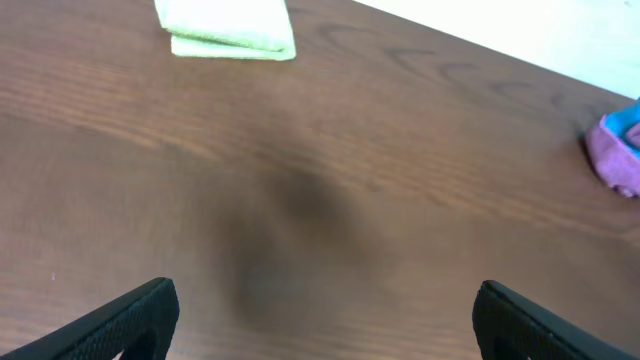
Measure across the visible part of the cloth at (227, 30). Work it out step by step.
Real size ≈ 14.5 cm
Endpoints: (168, 30), (291, 30)
Size in the image = 291 − 168 = 123 px
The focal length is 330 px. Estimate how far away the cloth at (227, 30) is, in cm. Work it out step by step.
Distance = focal length × real size / size in the image = 330 × 14.5 / 123 = 38.9 cm
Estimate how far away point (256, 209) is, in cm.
32.6
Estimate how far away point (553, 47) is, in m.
0.61
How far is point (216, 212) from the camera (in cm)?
31.2
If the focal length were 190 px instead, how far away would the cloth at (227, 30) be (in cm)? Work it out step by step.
Distance = focal length × real size / size in the image = 190 × 14.5 / 123 = 22.4 cm
